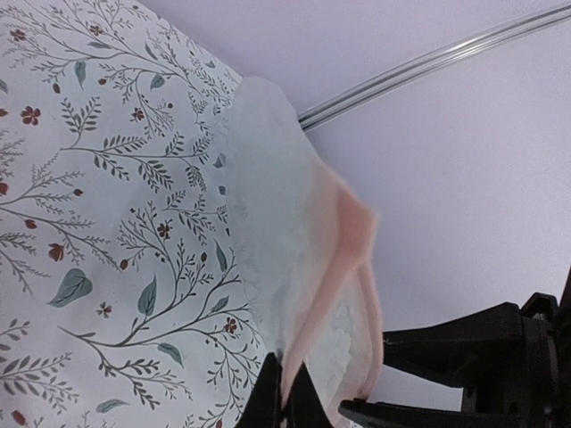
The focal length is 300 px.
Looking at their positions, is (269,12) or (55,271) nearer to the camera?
(55,271)

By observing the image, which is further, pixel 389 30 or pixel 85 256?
pixel 389 30

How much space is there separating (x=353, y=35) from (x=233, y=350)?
507 mm

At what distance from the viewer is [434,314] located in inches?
19.13

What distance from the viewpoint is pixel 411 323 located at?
504mm

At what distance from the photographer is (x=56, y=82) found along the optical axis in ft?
0.596

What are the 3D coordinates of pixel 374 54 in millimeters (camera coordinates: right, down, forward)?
(177, -300, 518)

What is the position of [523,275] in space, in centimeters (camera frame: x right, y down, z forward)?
(42.6, 11.7, 41.4)

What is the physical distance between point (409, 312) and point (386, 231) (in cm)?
16.2

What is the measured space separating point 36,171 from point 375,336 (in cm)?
22.3

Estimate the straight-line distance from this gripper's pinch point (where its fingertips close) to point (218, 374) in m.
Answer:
0.171

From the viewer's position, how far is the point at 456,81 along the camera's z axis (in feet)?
1.723

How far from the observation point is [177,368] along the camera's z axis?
0.653 ft

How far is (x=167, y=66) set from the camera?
0.314 meters

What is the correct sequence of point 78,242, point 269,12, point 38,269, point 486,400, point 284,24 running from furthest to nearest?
point 284,24 > point 269,12 > point 78,242 > point 38,269 > point 486,400

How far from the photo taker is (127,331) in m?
0.178

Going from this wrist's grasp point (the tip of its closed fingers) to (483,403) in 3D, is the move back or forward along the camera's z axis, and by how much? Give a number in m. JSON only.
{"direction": "forward", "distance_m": 0.020}

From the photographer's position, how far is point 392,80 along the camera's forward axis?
0.577 metres

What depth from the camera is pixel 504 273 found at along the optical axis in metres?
0.434

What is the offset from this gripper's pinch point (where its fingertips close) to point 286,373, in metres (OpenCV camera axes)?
(0.001, -0.006, -0.016)

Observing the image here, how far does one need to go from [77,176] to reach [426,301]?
0.553 meters

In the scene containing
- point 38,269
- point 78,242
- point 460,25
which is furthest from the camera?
point 460,25

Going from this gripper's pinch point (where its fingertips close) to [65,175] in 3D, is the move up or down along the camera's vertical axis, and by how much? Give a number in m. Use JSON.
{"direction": "up", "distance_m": 0.076}

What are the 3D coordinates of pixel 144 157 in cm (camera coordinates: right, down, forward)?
(-12.2, -4.6, 24.8)

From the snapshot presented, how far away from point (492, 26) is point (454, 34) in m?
0.103

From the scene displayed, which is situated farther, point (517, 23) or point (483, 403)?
point (517, 23)
